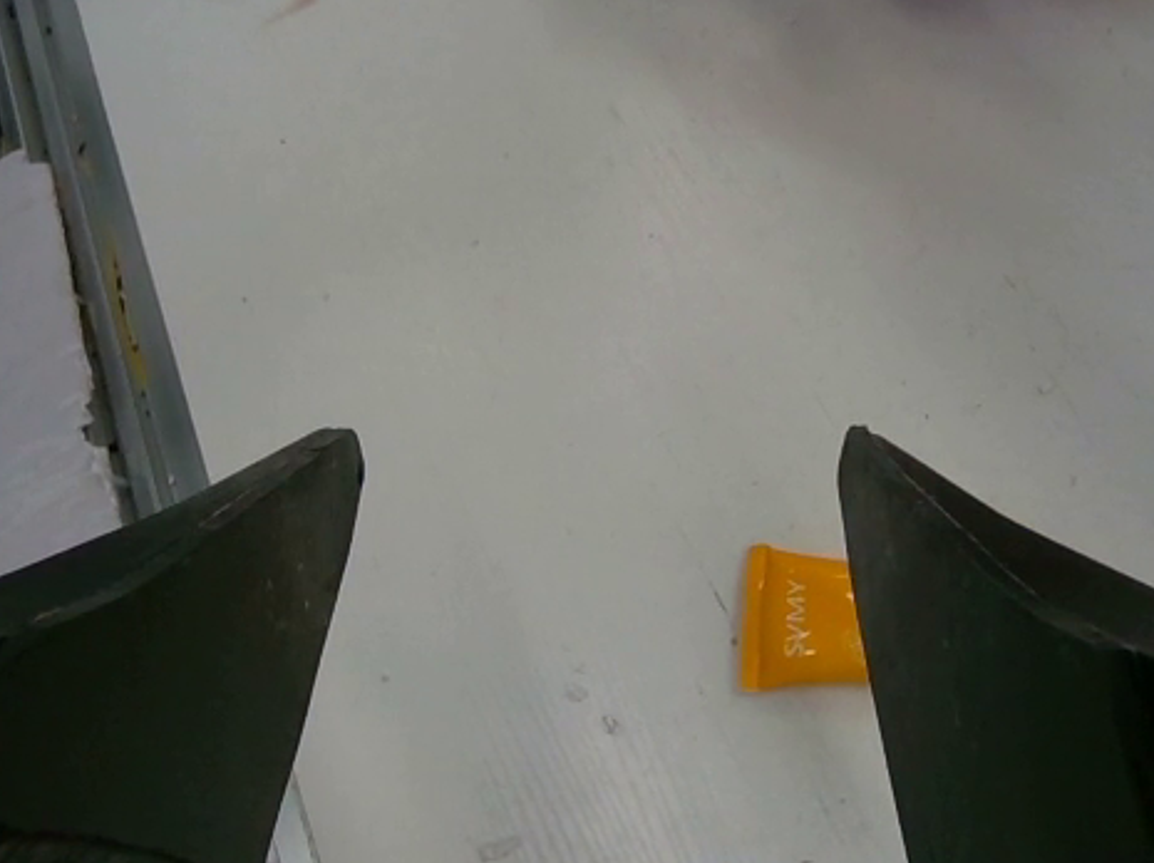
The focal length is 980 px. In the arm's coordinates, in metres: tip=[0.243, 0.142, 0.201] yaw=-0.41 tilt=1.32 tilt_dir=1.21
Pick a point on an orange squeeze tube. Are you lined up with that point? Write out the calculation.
Orange squeeze tube: pixel (800, 618)
Going straight down, the gripper lands at: (722, 632)
Offset right in the image ≈ 0.025 m
Offset up in the image ≈ 0.002 m
Image right, in the arm's axes = (cos(yaw), sin(yaw)) = (cos(-0.41), sin(-0.41)) = (0.917, -0.399)
Image up, in the arm's axes = (-sin(yaw), cos(yaw)) = (0.399, 0.917)
Move = offset right * image right + offset up * image up = 0.025 * (0.917, -0.399) + 0.002 * (0.399, 0.917) = (0.024, -0.008) m
New position = tip + move = (0.243, 0.142) + (0.024, -0.008) = (0.267, 0.134) m
Distance to move = sqrt(0.024^2 + (-0.008)^2) = 0.025 m
Lined up (within 0.02 m)? 0.025 >= 0.02, so no
